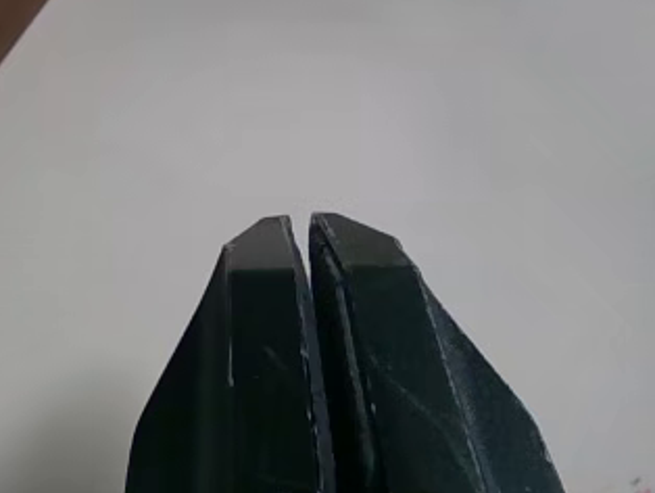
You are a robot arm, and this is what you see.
- point (92, 49) → point (491, 47) length (inches): 3.9
- point (92, 49) z distance from camera (inches): 7.6
- spatial distance point (334, 230) to point (84, 391) (inches): 2.6
